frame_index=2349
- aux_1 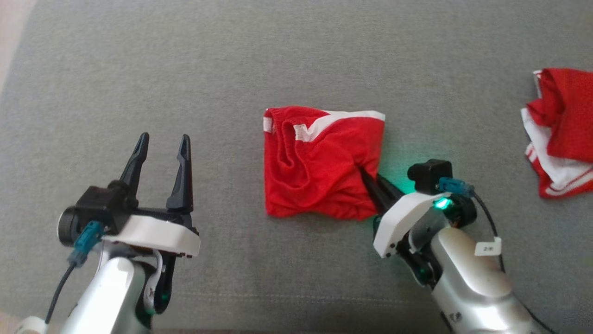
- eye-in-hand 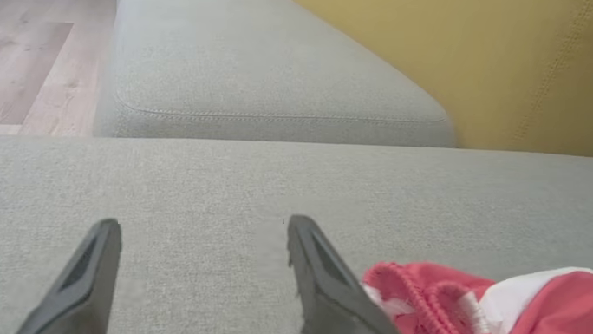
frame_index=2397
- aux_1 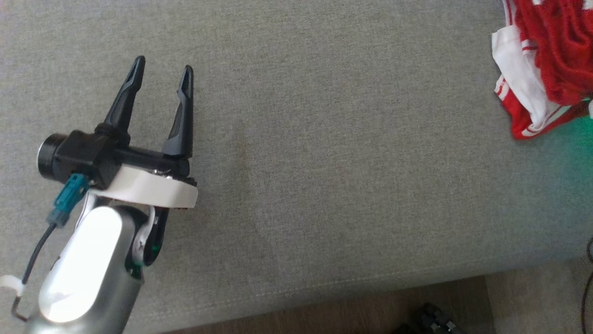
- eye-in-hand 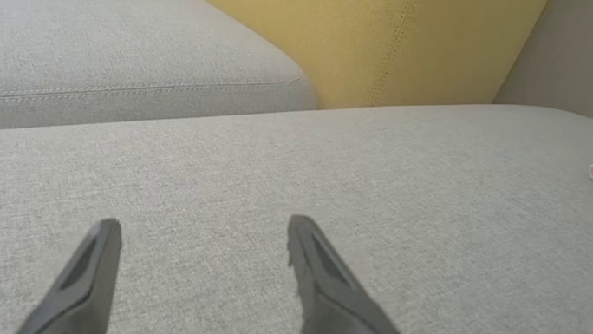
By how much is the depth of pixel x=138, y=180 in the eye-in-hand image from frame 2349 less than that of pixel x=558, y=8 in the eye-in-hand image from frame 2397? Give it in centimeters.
40.7 cm
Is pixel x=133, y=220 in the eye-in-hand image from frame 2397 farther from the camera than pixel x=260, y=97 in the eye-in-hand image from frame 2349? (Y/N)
N
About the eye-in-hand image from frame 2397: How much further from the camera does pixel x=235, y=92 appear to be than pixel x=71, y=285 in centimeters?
46.4 cm
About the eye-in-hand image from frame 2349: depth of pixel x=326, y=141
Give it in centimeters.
64.5 cm
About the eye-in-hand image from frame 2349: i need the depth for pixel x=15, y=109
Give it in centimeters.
115.9 cm
